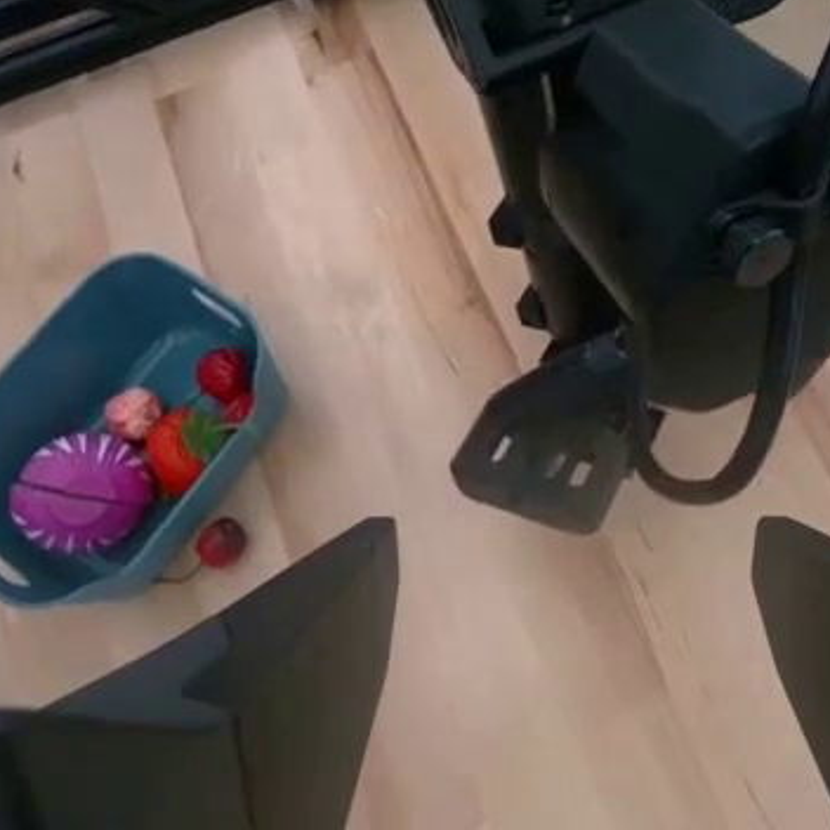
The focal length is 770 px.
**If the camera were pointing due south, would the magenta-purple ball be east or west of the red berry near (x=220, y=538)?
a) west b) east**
b) east

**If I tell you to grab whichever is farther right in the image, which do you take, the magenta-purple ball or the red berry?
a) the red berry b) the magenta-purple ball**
a) the red berry

